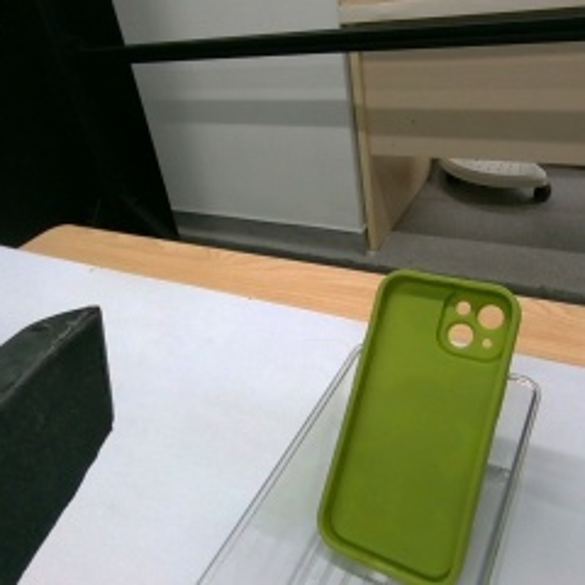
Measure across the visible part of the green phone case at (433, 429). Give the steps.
True size ≈ 7.5 cm
Endpoints: (348, 409), (490, 443)
Apparent size = √((490 − 348)² + (443 − 409)²) = 146 px
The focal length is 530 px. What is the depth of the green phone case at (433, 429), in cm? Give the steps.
Distance = focal length × true size / apparent size = 530 × 7.5 / 146 = 27.2 cm
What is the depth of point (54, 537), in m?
0.312
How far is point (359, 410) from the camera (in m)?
0.289
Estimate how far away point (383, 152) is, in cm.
151.3
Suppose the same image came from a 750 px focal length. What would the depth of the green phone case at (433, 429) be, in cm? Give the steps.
Distance = focal length × true size / apparent size = 750 × 7.5 / 146 = 38.5 cm
